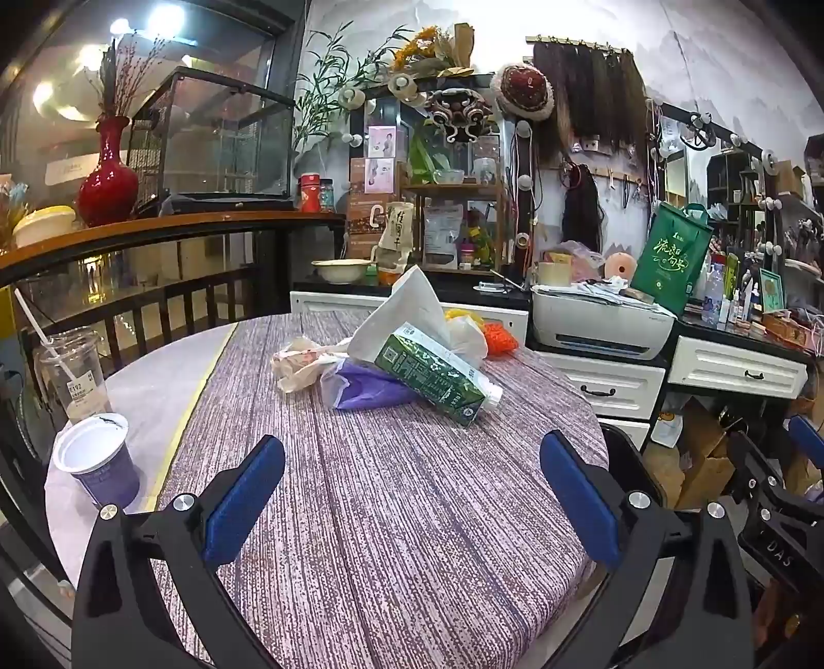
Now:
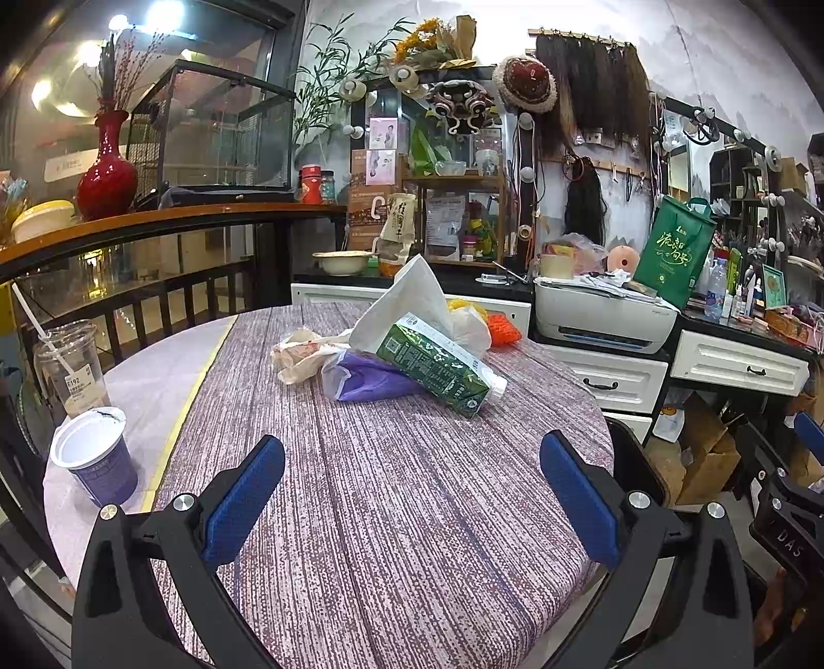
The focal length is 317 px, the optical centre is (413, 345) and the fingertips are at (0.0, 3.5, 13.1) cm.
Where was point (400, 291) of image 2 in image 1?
[398, 301]
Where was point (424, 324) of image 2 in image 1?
[420, 334]
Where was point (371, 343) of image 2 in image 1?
[369, 352]
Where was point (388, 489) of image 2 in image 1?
[385, 495]
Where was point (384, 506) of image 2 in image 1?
[381, 512]
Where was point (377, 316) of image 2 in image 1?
[375, 325]
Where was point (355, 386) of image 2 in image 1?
[353, 394]
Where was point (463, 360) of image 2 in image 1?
[459, 369]
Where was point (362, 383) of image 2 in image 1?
[361, 392]
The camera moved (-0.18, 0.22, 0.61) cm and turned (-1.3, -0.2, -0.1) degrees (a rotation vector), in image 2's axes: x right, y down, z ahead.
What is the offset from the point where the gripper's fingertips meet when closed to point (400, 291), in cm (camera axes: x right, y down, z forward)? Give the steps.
In image 1: (398, 301)
Lens distortion: small
Corrected for the turn = (398, 301) rotated by (1.3, 0.2, 0.1) degrees = (399, 294)
Disparity in y = 294 - 291 = 3 px, too small to triangulate
Depth by eye ≈ 31.1 cm
Right of the camera ≈ -1.2 cm
Down from the camera ≈ -5.5 cm
From the fingertips = (right, down, depth) - fingertips = (-1.2, -5.5, 31.1) - (0.0, 3.5, 13.1) = (-1.2, -9.0, 18.0) cm
Between the fingers? no
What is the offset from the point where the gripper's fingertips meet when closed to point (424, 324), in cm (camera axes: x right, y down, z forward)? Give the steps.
In image 1: (420, 334)
Lens distortion: small
Corrected for the turn = (420, 334) rotated by (1.3, 0.2, 0.1) degrees = (421, 327)
Disparity in x = 421 - 424 = -3 px, too small to triangulate
Depth by eye ≈ 32.8 cm
Right of the camera = (x - centre x) * depth / focal length = (424 - 413) * 32.8 / 317 = 1.1 cm
Down from the camera = (y - centre y) * depth / focal length = (324 - 345) * 32.8 / 317 = -2.2 cm
From the fingertips = (right, down, depth) - fingertips = (1.1, -2.2, 32.8) - (0.0, 3.5, 13.1) = (1.1, -5.7, 19.7) cm
Between the fingers? no
